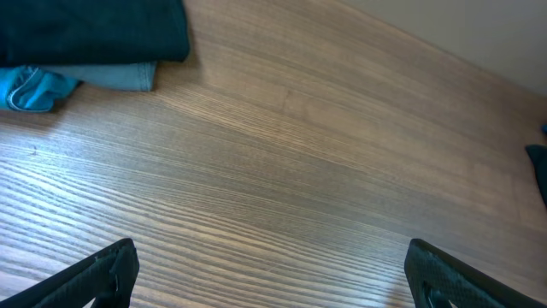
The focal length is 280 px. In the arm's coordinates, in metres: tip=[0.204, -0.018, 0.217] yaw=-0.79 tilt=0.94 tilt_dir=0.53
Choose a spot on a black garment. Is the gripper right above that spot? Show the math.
Black garment: at (55, 31)
Going straight down, the gripper lands at: (202, 274)
Offset right in the picture ~ -0.168 m
Offset up in the picture ~ 0.204 m
Picture right, in the arm's axes = (cos(yaw), sin(yaw)) = (cos(-0.79), sin(-0.79)) = (0.704, -0.710)
Picture up, in the arm's axes = (-sin(yaw), cos(yaw)) = (0.710, 0.704)
Move = offset right * picture right + offset up * picture up = -0.168 * (0.704, -0.710) + 0.204 * (0.710, 0.704) = (0.027, 0.263) m
Goal = tip + move = (0.204, -0.018) + (0.027, 0.263) = (0.231, 0.245) m
Length of the move = sqrt(0.027**2 + 0.263**2) = 0.264 m
Lined up (within 0.02 m)? 0.264 >= 0.02, so no
